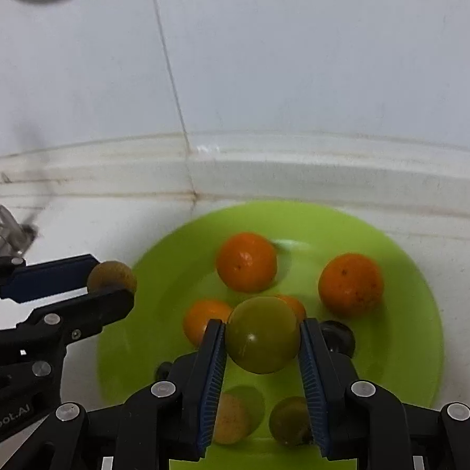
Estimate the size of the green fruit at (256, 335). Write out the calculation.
Actual size: about 2.6 cm
Edges: (225, 335), (299, 335)
Size in pixels = 299 - 225 = 74 px
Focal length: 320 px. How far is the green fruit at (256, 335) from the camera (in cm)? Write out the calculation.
Depth = focal length * actual size / size in pixels = 320 * 2.6 / 74 = 11.2 cm
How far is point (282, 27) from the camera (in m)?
0.193
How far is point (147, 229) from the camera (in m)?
0.288
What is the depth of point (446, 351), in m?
0.180
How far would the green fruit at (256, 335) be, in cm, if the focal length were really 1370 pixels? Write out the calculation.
Depth = focal length * actual size / size in pixels = 1370 * 2.6 / 74 = 48.1 cm
